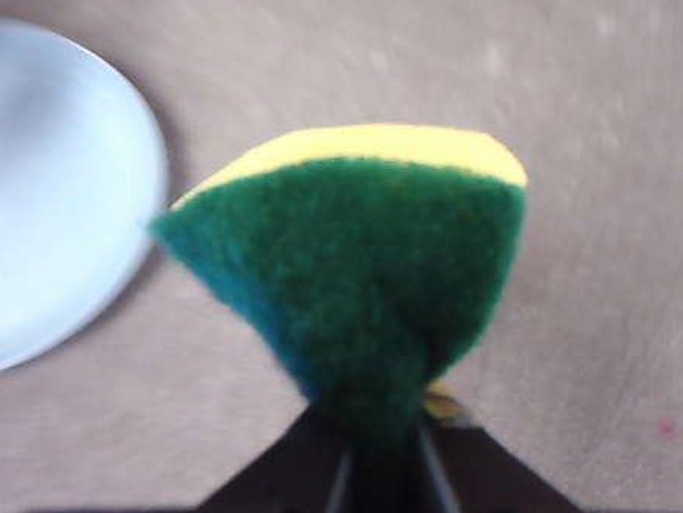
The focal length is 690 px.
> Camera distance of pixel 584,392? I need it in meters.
I'd estimate 0.367 meters.
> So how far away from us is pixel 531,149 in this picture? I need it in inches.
About 16.5 inches from the camera.
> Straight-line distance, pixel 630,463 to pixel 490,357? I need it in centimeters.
Approximately 8.9 centimeters.
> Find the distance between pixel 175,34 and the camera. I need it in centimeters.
Pixel 175,34 sits about 42.9 centimeters away.
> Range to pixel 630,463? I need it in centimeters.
Somewhere near 35.5 centimeters.
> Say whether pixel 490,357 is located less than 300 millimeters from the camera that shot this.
no
